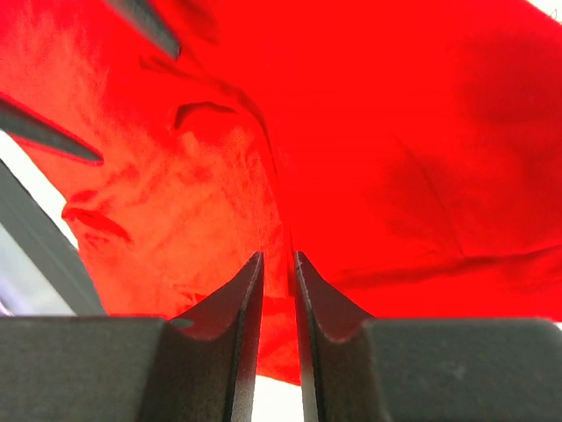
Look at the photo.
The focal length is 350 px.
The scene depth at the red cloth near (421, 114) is fifteen centimetres.
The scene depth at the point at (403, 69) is fourteen centimetres.
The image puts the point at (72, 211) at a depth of thirty-three centimetres.
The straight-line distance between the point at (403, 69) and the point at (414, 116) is two centimetres.
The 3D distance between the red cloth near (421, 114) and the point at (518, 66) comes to four centimetres.
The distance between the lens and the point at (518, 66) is twelve centimetres.
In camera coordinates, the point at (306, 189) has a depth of nineteen centimetres.
